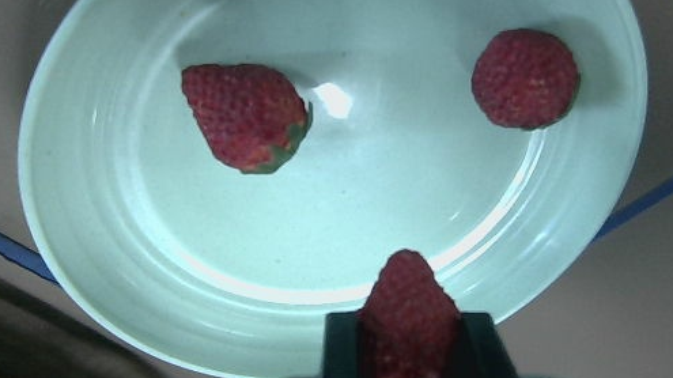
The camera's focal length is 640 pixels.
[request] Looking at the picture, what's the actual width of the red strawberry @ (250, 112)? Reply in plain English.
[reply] Approximately 3.3 centimeters.
